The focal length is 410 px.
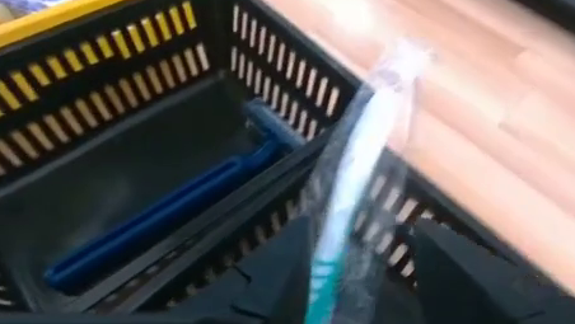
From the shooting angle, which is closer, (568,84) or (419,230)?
(419,230)

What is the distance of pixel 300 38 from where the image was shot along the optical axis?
172mm

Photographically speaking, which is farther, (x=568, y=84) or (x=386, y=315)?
(x=568, y=84)

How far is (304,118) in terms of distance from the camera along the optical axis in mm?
190

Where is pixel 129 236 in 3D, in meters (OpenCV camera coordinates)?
(-0.061, 0.029, 0.169)

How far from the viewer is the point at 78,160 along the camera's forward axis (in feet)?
0.662

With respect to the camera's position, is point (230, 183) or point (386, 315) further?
point (230, 183)

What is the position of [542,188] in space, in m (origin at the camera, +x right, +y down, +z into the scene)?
(0.129, 0.014, 0.196)

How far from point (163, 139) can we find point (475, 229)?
149 millimetres

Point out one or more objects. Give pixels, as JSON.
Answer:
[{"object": "clear wrapper", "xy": [354, 196]}, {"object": "blue razor", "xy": [163, 225]}]

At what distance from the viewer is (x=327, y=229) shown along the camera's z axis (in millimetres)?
121

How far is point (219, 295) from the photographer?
0.215ft

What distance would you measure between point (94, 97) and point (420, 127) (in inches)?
6.29

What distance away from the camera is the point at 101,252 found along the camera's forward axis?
0.165m

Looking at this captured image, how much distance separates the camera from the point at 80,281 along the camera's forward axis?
0.165m

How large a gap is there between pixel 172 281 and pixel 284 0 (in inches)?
8.16

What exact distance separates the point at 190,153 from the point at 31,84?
0.069m

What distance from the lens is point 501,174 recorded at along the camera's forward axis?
0.200m
